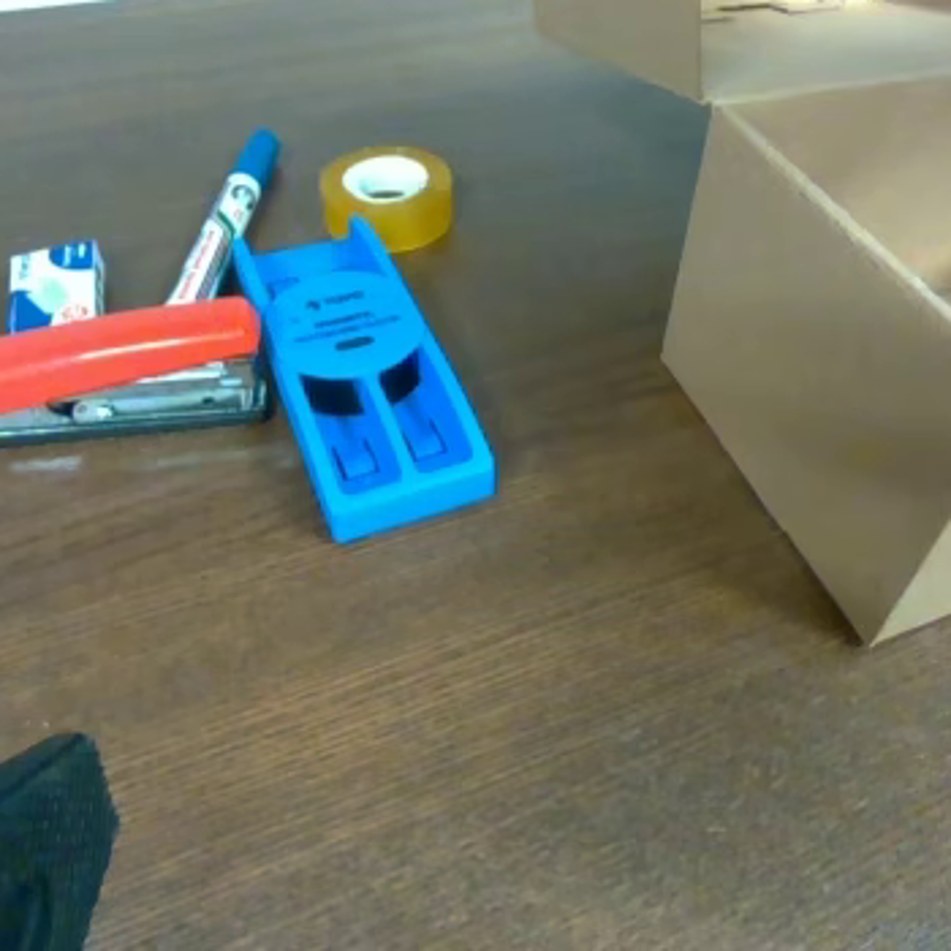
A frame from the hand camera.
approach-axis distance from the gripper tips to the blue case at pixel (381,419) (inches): 7.3
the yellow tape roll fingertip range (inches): 12.8
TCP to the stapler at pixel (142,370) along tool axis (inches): 7.4
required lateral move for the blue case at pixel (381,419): left
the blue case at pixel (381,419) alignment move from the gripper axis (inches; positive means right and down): [-2.1, 1.5]
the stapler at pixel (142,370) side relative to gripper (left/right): left
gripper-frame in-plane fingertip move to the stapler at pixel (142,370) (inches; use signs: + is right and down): [-5.0, 0.9]
